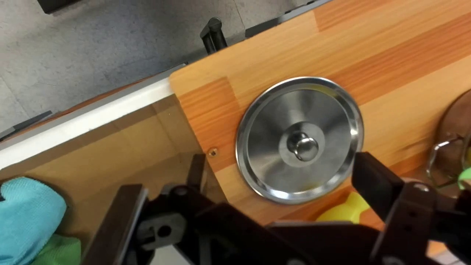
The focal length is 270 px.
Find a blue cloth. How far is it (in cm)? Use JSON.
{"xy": [29, 213], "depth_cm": 25.0}
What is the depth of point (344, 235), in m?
0.089
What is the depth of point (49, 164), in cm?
27.1
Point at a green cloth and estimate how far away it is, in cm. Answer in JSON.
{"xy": [61, 248], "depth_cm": 26.8}
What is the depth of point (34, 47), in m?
0.683
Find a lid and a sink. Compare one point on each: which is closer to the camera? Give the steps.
Lid: at (272, 154), depth ≈ 20.0 cm
Sink: at (133, 147), depth ≈ 28.2 cm
Depths: 20.0 < 28.2
Closer to the camera: lid
